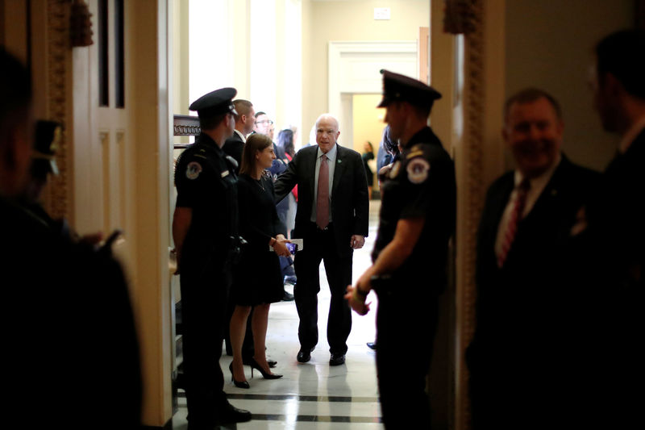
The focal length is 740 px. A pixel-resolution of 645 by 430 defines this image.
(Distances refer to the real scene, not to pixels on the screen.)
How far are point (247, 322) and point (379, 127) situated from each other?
18225mm

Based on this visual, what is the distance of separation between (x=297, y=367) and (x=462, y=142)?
2.65 m

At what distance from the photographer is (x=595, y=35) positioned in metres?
2.65

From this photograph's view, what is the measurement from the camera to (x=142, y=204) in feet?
11.9

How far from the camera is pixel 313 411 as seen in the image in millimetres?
4105

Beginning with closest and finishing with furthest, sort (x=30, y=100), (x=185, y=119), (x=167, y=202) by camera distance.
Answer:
1. (x=30, y=100)
2. (x=167, y=202)
3. (x=185, y=119)

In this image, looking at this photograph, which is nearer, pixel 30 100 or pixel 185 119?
pixel 30 100

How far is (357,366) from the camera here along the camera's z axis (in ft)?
16.6

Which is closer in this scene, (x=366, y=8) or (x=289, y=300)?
(x=289, y=300)

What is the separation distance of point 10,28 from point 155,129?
0.85 m

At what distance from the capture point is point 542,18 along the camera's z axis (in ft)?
8.75

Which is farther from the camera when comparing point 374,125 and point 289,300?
point 374,125

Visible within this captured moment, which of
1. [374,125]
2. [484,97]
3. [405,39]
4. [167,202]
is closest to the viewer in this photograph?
[484,97]

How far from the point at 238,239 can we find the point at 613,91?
7.14 ft

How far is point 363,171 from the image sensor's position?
517 centimetres

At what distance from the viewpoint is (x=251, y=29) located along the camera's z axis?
9211mm

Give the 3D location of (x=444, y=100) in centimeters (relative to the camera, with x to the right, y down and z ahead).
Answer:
(58, -54, 350)

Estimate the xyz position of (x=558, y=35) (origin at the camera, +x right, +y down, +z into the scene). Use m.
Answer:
(0.85, -0.65, 2.66)

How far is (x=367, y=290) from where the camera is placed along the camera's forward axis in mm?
2807

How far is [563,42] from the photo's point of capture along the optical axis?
2664 millimetres

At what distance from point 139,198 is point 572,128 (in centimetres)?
206

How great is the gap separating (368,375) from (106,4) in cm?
282

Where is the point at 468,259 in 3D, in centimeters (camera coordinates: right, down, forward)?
(55, 17, 279)
